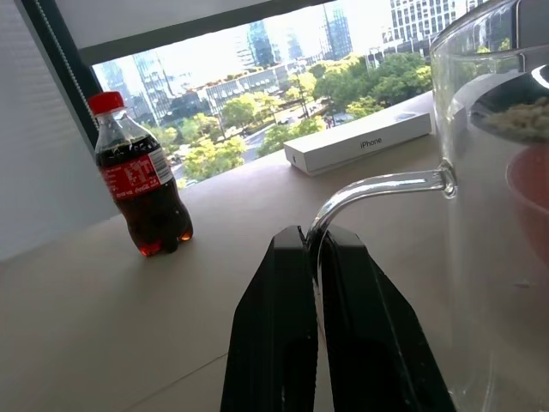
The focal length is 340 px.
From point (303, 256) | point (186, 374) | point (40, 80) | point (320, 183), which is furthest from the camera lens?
point (40, 80)

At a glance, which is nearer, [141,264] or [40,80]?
[141,264]

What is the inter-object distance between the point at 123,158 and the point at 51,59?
41.1cm

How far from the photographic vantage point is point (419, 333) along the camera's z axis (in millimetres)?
61

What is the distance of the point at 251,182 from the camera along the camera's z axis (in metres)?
0.47

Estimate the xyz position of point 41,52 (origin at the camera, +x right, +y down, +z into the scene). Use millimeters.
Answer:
(-395, -259, 559)

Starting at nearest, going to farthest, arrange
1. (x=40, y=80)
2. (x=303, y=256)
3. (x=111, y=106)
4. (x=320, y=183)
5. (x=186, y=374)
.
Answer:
1. (x=303, y=256)
2. (x=186, y=374)
3. (x=111, y=106)
4. (x=320, y=183)
5. (x=40, y=80)

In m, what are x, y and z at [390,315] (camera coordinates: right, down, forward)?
(0.022, 0.021, 0.063)

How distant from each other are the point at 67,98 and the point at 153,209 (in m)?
0.40

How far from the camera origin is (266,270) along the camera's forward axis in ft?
0.25

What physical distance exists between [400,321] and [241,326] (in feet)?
0.10

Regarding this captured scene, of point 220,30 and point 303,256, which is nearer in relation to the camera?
point 303,256

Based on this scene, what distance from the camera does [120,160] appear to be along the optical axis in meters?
0.30

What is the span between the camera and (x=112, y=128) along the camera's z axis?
30.2cm

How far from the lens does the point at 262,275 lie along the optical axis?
7.6 centimetres

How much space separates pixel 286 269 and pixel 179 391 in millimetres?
138

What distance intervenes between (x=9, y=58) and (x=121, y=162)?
503mm

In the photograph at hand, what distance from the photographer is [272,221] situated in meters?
0.34

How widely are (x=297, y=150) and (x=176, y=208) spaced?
18.4 centimetres

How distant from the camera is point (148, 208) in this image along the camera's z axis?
12.41 inches

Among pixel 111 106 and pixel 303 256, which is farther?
pixel 111 106

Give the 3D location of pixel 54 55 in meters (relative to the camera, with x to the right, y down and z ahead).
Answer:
(-0.372, -0.253, 0.556)

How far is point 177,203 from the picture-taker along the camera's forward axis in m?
0.34
